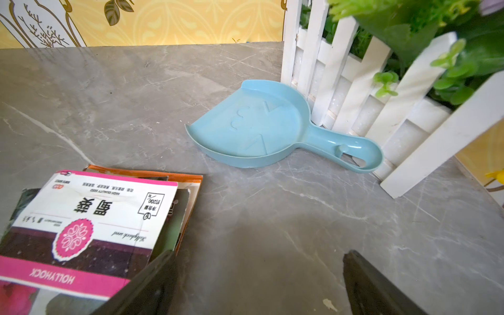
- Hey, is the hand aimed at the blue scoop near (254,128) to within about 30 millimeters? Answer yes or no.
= Yes
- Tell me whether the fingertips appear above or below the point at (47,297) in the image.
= Above
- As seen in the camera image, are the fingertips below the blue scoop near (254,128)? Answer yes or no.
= Yes
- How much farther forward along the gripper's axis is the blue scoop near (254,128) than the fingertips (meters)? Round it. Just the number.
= 0.16
